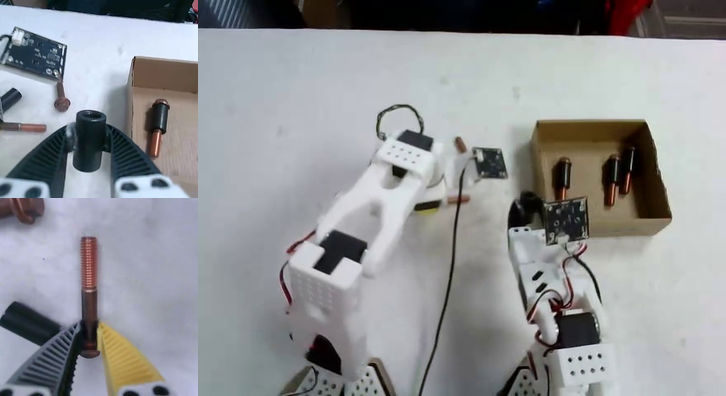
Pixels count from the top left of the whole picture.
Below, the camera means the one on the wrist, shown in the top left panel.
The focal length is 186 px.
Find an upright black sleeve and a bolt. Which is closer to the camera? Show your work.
Upright black sleeve: at (89, 145), depth ≈ 11.9 cm
Bolt: at (60, 100), depth ≈ 23.8 cm
Compare the depths: 11.9 < 23.8
Closer to the camera: upright black sleeve
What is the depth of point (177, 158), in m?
0.200
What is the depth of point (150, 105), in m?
0.244
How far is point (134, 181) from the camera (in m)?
0.078
